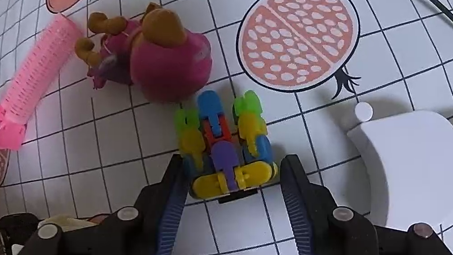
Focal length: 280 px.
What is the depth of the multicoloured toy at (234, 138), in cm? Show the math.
Real span ≈ 3.7 cm
Endpoints: (180, 153), (266, 130)
Span in the image = √((266 − 180)² + (153 − 130)²) = 89 px
Distance from the camera = focal length × real span ÷ span in the image = 280 × 3.7 ÷ 89 = 11.6 cm
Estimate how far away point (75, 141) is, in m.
0.153
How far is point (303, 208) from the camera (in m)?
0.079
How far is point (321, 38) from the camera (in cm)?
13.9
